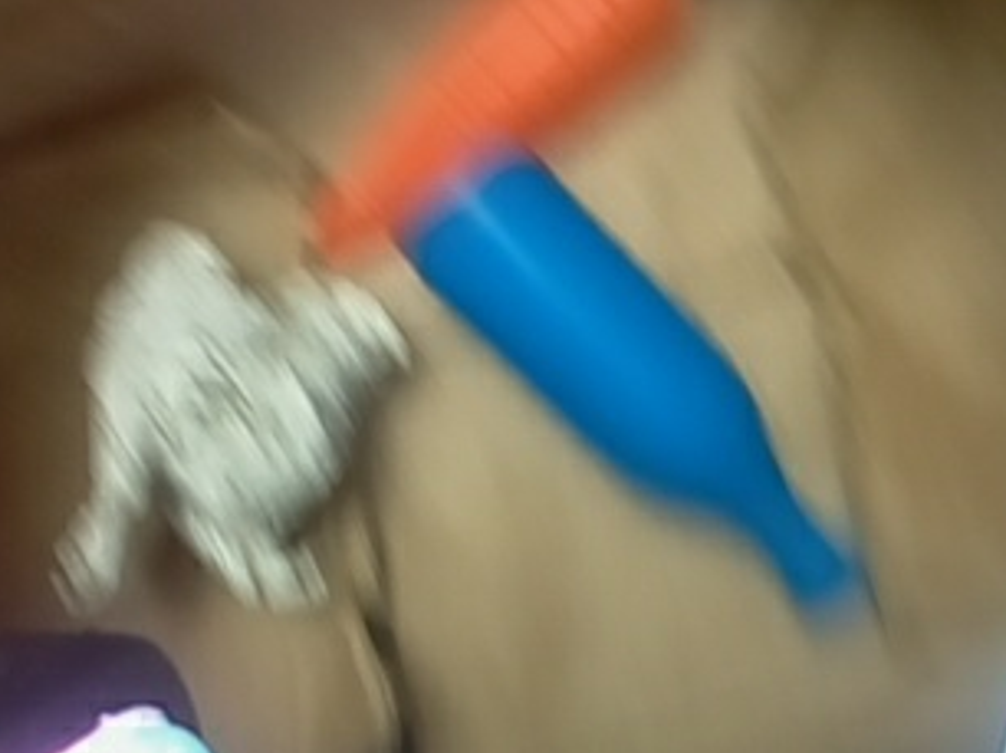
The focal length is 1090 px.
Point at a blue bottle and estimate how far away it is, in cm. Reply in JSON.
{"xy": [507, 248], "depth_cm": 20.8}
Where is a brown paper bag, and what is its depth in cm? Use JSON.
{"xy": [997, 156], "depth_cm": 23.5}
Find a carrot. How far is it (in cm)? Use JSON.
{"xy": [583, 8], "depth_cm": 22.2}
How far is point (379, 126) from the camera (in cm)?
23.6
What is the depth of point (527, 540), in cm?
22.8
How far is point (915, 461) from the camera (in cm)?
22.9
